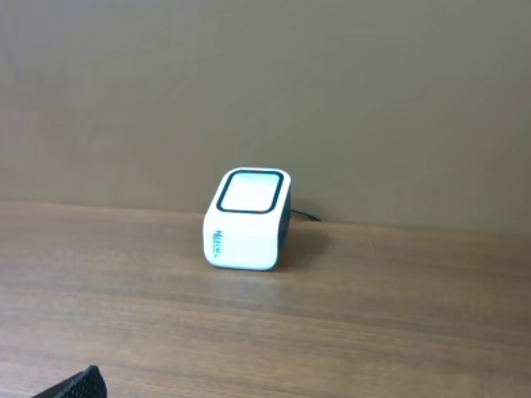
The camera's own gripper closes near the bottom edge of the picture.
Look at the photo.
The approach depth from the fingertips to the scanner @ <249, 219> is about 39.0 centimeters.
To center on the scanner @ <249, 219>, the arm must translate left.
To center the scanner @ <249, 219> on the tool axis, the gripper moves 8.1 centimeters left and 12.4 centimeters down.
